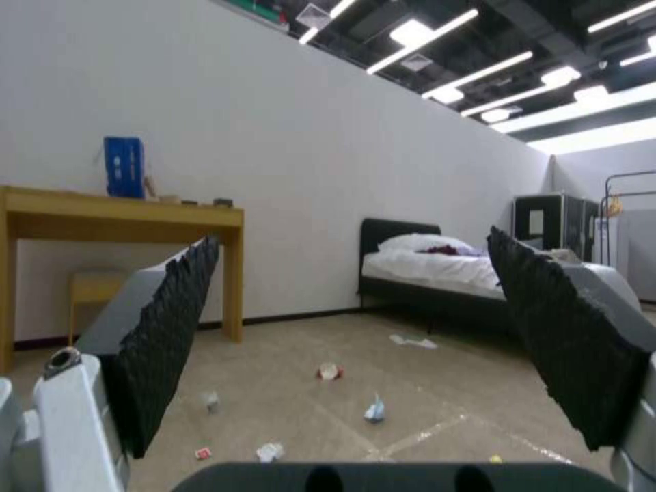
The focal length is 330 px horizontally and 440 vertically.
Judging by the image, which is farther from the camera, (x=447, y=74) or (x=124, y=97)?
(x=447, y=74)

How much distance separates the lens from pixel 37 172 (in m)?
2.161

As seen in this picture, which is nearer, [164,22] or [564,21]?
[164,22]

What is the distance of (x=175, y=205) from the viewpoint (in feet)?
7.649

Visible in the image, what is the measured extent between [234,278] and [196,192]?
648 millimetres

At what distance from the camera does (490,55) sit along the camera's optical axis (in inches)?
258.62

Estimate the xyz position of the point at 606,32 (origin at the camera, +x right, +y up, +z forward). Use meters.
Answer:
(4.846, 2.803, 5.825)

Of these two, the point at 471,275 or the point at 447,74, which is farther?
the point at 447,74

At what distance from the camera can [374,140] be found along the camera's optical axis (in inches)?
151.18

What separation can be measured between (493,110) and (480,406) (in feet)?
24.783

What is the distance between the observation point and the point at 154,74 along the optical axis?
8.337ft

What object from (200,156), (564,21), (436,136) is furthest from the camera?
(564,21)

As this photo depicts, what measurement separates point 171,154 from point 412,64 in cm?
561.6

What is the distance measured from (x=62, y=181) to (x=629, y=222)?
7.013 meters

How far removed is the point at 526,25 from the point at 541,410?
542.9cm

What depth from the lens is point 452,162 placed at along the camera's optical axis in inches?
182.95

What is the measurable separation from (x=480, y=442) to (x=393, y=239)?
246.1 cm

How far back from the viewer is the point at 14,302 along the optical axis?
75.93 inches

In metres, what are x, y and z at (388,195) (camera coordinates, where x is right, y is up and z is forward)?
(0.696, 0.451, 3.970)

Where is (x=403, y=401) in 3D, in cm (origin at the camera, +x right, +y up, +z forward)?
(37.2, -59.6, 168.4)

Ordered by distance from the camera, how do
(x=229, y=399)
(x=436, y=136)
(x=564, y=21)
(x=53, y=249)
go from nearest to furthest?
(x=229, y=399) < (x=53, y=249) < (x=436, y=136) < (x=564, y=21)

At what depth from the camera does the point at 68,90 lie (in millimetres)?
2246

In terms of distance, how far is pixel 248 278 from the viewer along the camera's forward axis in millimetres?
2998
